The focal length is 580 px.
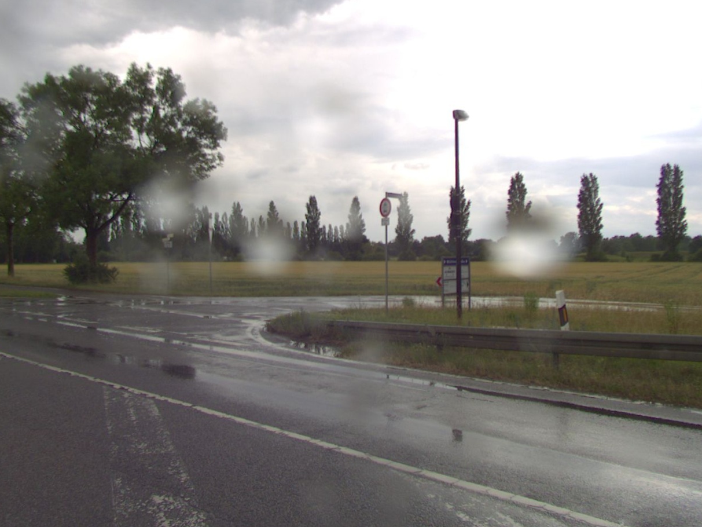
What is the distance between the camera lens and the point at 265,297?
2694 cm

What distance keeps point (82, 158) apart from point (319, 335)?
77.8 ft

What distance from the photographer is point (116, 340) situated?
36.4 feet

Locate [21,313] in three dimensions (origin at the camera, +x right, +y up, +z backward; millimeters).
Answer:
(-10298, -1525, -17486)

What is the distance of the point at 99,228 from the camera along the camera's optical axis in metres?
33.8

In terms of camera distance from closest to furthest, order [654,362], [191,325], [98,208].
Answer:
1. [654,362]
2. [191,325]
3. [98,208]

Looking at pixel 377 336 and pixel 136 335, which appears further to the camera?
pixel 136 335

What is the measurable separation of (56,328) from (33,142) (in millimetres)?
21802

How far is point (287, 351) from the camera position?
12507mm

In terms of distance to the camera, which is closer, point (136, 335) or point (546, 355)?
point (546, 355)

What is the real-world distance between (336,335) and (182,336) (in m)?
3.18

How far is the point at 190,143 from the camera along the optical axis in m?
33.1

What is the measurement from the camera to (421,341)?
9.74m

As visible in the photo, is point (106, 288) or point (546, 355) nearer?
point (546, 355)

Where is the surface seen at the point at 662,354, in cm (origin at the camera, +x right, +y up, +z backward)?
(375, -106, -722)

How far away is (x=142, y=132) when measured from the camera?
3596cm

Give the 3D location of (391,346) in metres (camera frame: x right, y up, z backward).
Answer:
(0.70, -1.40, -10.14)

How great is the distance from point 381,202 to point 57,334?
9776mm

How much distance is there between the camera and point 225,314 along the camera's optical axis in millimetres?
17873

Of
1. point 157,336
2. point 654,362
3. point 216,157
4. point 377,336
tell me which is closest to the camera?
point 654,362

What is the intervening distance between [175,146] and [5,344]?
23.4 metres

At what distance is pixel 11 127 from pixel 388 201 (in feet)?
80.2

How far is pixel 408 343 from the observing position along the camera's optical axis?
9873 mm
